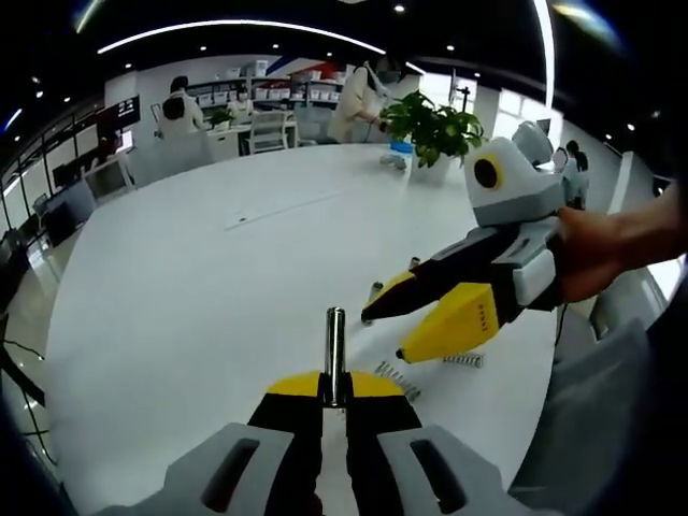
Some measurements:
How much is the distance from point <463, 419> to the pin near <335, 355>? A rough figure will do. Write numbers in words. -> Seven inches.
What's the distance between point <449, 184> and point <378, 100>? A rough figure will do. Write numbers in words. -> Thirty-five inches.
Point <296, 144> nearer to the lens than the pin near <335, 355>? -> No.
What's the length of the vector from point <503, 202> to point <296, 144>? A rough figure will do. Write numbers in words. -> Ninety-six inches.
Estimate the camera's range to point <378, 100>. A rough figure will do. Write numbers in words. -> Forty-seven inches.
how far away is point <463, 419> from the camera in this shot
A rough figure will do. Write numbers in words. -> Six inches.
depth from camera for point <349, 259>
A rough figure will do. Write numbers in words. -> Fourteen inches.
How much further from the camera does point <299, 122> appear to be than point <449, 184>? A rough figure will do. Write numbers in words. -> Fifty-one inches.
